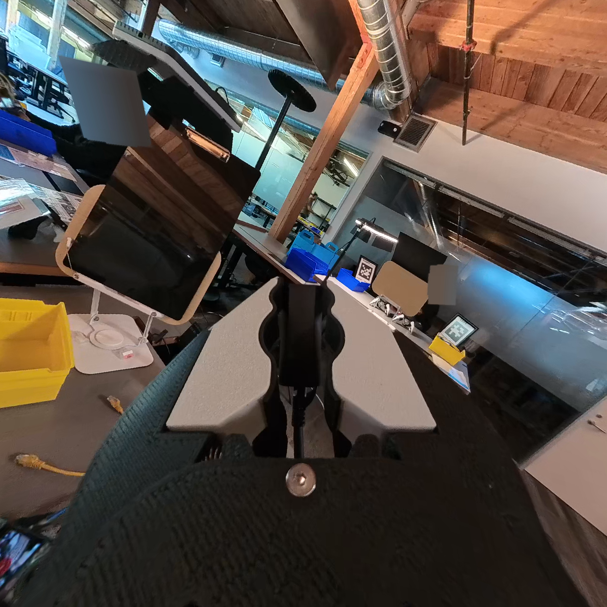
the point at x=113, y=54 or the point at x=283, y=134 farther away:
The point at x=283, y=134
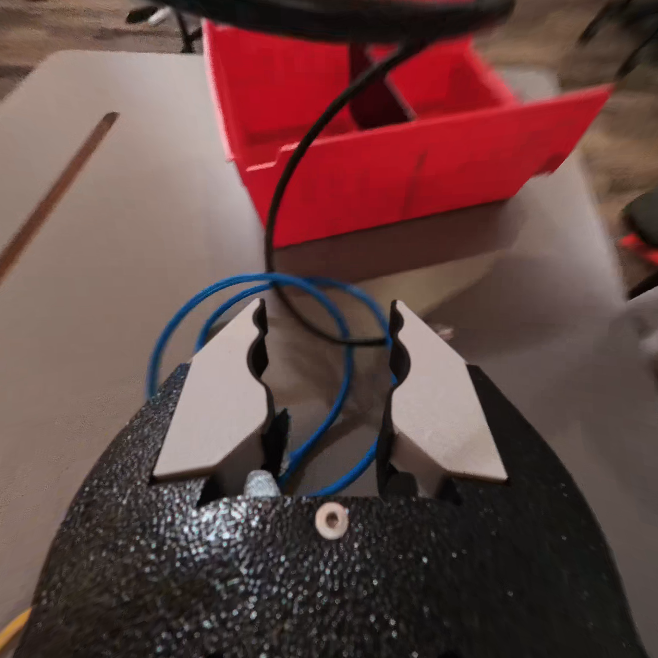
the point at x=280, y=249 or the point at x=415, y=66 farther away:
The point at x=415, y=66
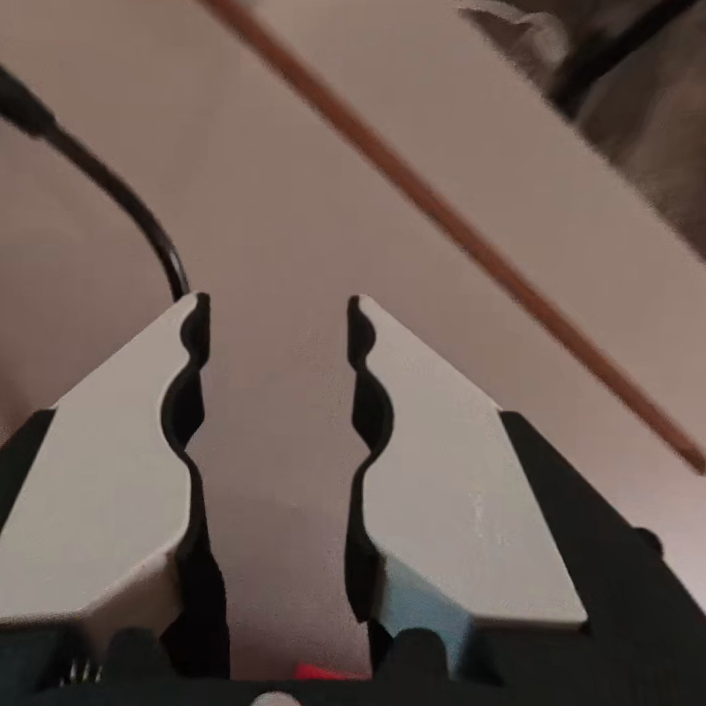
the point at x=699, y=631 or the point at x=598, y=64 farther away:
The point at x=598, y=64
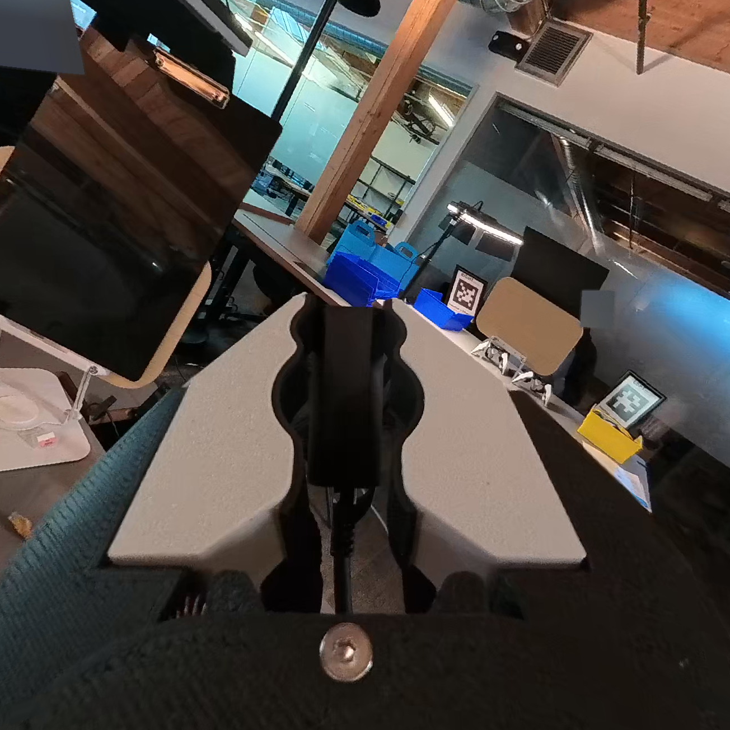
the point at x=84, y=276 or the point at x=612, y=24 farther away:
The point at x=612, y=24
